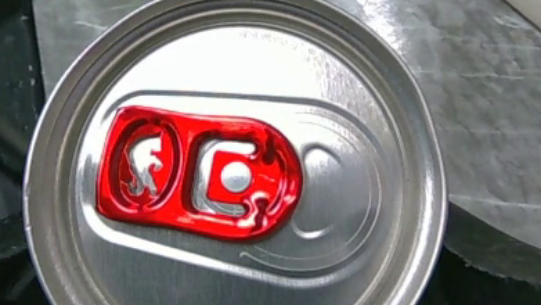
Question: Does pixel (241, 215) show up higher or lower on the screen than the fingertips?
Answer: lower

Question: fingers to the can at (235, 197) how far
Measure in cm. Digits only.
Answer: 8.0

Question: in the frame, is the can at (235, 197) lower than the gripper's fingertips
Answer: yes

